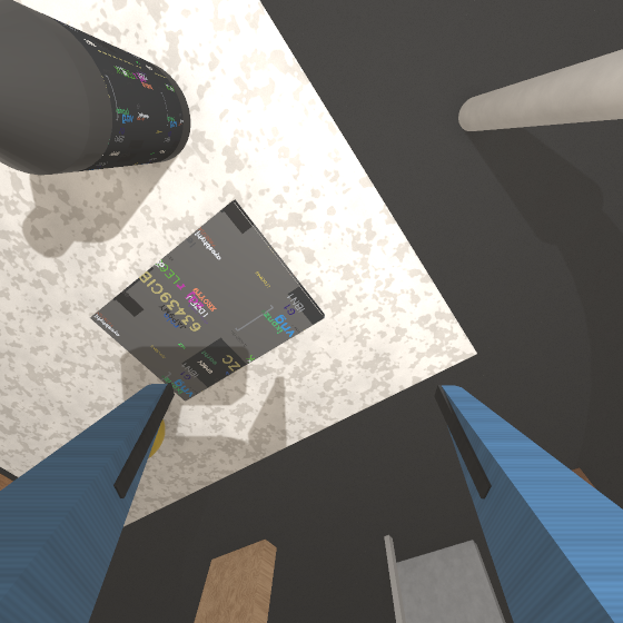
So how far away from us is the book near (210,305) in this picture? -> Approx. 0.317 meters.
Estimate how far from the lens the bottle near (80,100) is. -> Approx. 0.142 meters.
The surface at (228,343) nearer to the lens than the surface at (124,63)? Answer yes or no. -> No.
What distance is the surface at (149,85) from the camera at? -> Approx. 0.196 meters.
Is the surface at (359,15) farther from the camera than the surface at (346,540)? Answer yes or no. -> No.
